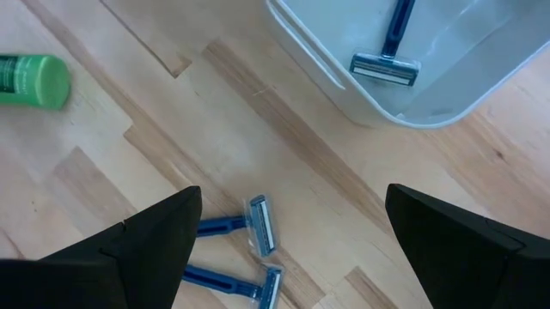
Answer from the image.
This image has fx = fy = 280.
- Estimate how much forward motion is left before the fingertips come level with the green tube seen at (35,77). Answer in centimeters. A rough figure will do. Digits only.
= 9
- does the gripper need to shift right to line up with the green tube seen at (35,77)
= no
